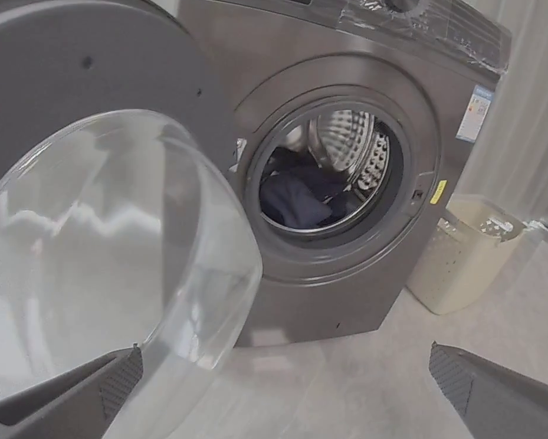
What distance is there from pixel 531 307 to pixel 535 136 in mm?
977

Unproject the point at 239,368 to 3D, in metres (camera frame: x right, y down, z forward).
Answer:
(-0.083, 0.355, 0.691)

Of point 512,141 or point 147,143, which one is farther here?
point 512,141

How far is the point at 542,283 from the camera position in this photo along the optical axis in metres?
1.264

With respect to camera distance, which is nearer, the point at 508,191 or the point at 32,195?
the point at 32,195

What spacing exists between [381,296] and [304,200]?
1.048 feet

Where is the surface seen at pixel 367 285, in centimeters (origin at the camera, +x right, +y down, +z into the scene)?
(22.1, 15.9, 70.4)

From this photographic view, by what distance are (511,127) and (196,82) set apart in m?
1.687

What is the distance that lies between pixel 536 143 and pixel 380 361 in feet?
5.284

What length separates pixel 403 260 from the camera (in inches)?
27.06

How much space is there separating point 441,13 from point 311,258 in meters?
0.496

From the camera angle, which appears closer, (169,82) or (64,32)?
(64,32)

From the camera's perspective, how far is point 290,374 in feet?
2.309

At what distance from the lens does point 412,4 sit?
34.9 cm

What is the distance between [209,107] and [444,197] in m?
0.538

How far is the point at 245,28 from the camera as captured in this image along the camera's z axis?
344mm

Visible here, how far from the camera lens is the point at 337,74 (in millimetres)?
414

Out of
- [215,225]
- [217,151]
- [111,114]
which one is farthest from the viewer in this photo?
[217,151]

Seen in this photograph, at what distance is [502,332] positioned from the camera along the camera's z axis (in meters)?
0.928

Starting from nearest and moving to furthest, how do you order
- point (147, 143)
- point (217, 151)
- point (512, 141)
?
point (147, 143), point (217, 151), point (512, 141)

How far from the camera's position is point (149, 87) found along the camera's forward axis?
0.670 feet

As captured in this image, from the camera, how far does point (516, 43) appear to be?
39.51 inches

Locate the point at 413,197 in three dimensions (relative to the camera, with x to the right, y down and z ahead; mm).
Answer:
(284, -43, 590)
